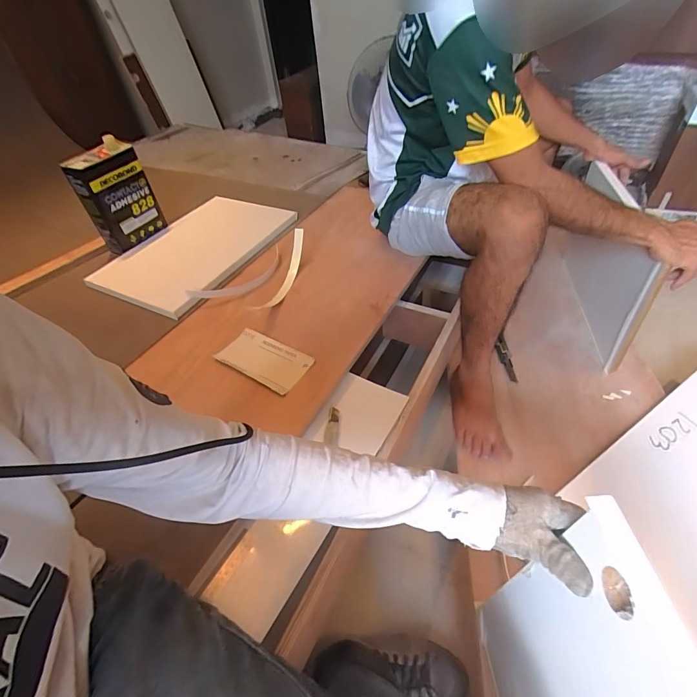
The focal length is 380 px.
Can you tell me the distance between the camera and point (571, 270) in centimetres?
119.3

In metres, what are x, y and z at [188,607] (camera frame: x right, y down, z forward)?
(-0.153, 0.248, 0.364)

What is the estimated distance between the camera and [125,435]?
0.260 metres

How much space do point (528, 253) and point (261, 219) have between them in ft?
2.846

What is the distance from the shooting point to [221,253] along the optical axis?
1245 millimetres

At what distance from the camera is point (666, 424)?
79.0cm

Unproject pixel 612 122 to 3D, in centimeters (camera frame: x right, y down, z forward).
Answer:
(111.2, -95.2, 160.1)

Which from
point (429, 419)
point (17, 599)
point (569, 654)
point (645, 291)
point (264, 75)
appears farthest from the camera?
point (264, 75)

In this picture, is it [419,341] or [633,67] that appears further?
[633,67]

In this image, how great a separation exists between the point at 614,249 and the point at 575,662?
1.156 metres

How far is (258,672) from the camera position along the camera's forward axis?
1.028 feet

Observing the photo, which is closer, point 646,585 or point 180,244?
point 646,585

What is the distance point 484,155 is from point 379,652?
33.91 inches

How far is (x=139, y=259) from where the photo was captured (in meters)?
1.217

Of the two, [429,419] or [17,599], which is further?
[429,419]

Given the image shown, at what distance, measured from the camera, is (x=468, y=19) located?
21.11 inches

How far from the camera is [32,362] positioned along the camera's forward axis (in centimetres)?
21.1

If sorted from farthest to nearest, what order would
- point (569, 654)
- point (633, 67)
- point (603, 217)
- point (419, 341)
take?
point (633, 67) → point (419, 341) → point (603, 217) → point (569, 654)

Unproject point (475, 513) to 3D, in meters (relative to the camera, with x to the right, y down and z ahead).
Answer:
(0.120, 0.156, 0.360)

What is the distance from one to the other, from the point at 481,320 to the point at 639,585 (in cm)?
46.1

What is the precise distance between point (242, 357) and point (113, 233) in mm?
575

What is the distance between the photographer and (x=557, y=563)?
0.337m

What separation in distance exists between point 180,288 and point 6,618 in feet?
3.703
